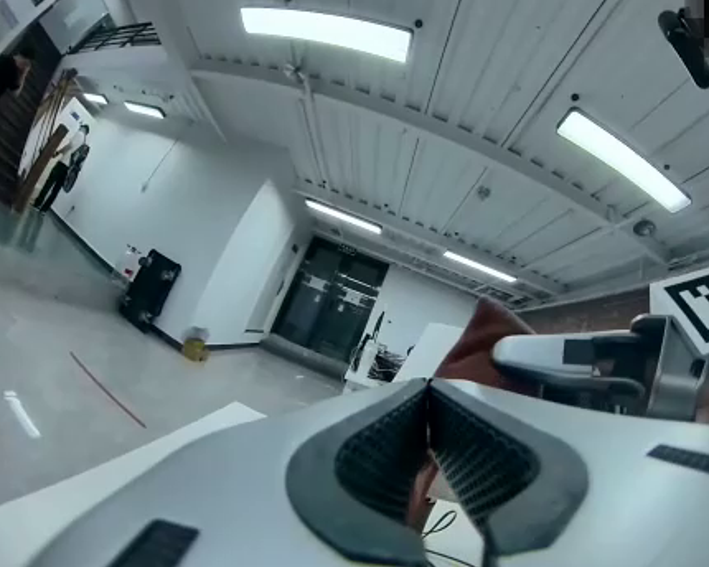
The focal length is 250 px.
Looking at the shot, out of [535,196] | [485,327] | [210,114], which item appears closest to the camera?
[485,327]

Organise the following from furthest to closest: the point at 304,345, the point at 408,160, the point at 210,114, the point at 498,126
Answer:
the point at 304,345 > the point at 210,114 > the point at 408,160 > the point at 498,126

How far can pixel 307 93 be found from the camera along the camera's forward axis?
1845 mm

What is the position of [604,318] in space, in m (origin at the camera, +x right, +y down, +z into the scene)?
(3.252, 0.579, 2.245)

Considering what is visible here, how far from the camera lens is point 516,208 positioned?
2.302 m

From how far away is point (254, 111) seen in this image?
270.1 centimetres

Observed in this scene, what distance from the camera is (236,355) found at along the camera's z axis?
148.37 inches

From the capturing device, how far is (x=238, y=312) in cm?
378.8

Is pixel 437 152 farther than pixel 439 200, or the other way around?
pixel 439 200

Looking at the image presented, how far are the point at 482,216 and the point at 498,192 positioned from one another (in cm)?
55.3

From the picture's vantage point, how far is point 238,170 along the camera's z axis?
3199mm

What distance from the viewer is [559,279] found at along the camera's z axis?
3.155 m

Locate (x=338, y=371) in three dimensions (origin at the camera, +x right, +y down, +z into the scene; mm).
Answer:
(-318, 1595, 4519)

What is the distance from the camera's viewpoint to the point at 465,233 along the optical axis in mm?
3310

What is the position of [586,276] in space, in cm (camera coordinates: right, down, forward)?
(343.5, -3.9, 269.6)

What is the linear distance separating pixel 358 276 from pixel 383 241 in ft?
2.772

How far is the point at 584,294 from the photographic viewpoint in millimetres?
2663

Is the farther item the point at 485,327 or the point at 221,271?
the point at 221,271

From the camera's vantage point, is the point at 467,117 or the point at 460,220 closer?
the point at 467,117

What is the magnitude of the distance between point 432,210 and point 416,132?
1.493 m

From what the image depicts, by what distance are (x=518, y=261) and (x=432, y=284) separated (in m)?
1.610

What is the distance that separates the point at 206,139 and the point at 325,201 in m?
2.069

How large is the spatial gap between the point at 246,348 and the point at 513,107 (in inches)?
194.44
